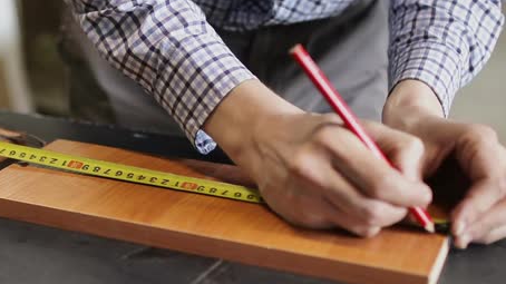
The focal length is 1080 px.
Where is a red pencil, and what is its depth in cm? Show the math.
Pixel: (349, 117)
Opposite edges: (295, 46), (434, 231)
Size in pixels = sqrt((434 - 295)^2 + (231 - 46)^2) = 231 px
True size ≈ 17.4 cm
Depth = focal length * true size / size in pixels = 1080 * 17.4 / 231 = 81.4 cm
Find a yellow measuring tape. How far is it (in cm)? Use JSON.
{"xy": [86, 166], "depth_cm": 96.5}
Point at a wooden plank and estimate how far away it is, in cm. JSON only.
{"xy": [203, 224], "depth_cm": 85.9}
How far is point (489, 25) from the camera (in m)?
1.063
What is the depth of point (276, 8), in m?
1.138
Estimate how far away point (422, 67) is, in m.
0.998
